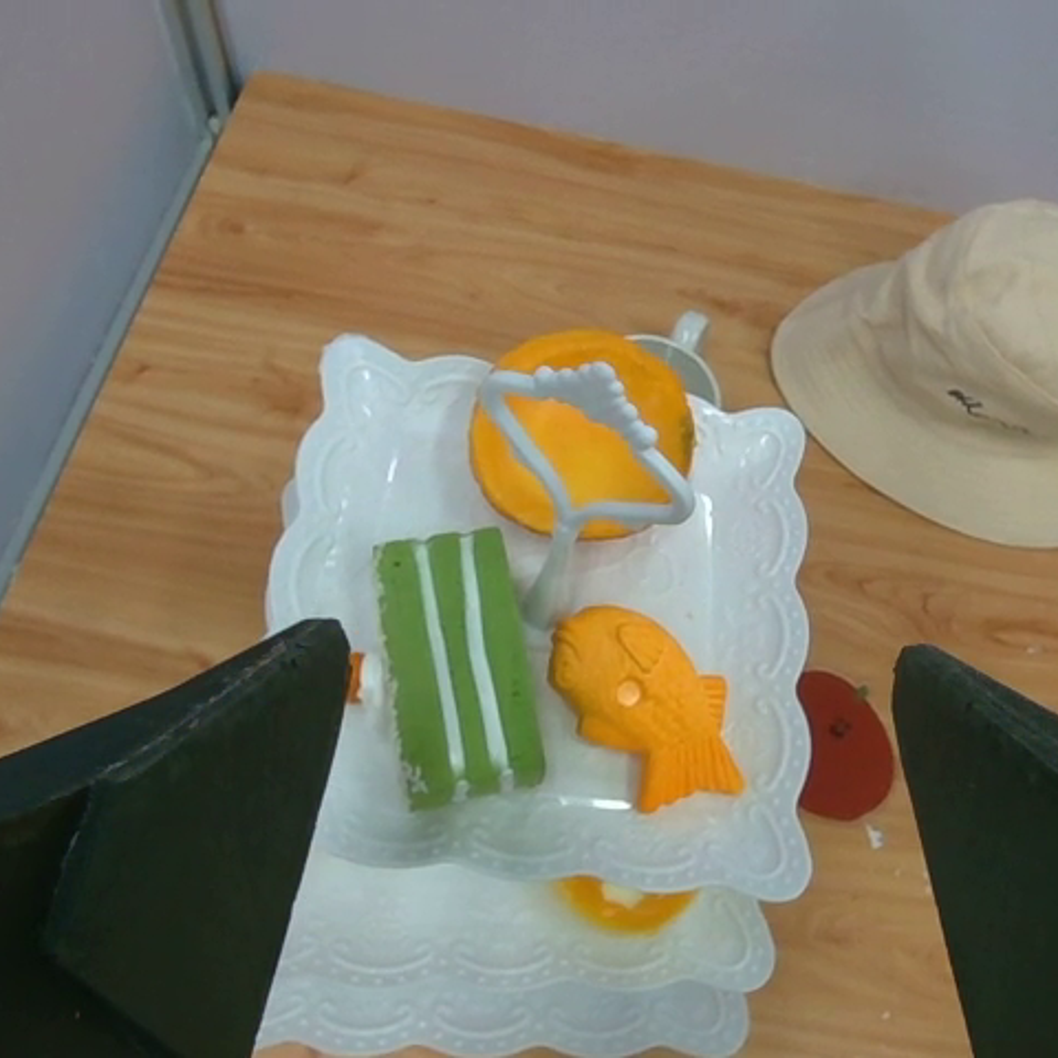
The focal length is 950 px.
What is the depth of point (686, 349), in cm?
53.0
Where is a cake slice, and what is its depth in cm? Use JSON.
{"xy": [459, 673], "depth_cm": 22.8}
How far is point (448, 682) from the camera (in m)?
0.23
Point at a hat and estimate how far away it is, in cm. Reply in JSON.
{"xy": [992, 362], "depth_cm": 53.9}
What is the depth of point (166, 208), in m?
0.67
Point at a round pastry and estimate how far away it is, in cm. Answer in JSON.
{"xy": [596, 463], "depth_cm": 24.8}
